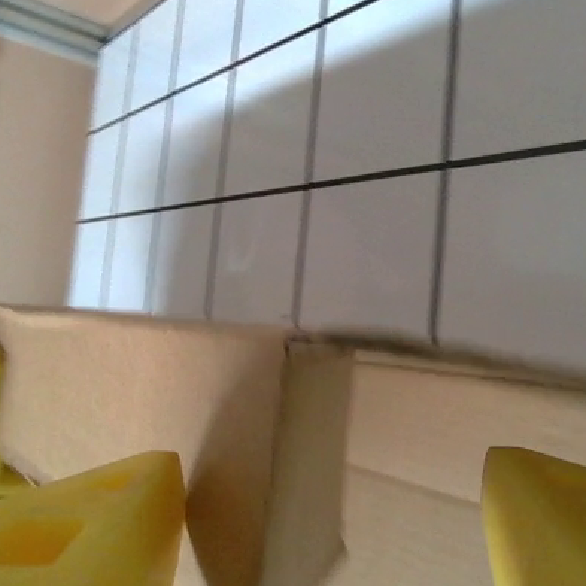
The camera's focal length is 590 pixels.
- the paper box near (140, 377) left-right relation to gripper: left
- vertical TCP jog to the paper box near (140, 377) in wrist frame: up: 0.001 m
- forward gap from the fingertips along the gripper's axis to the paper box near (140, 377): 0.025 m
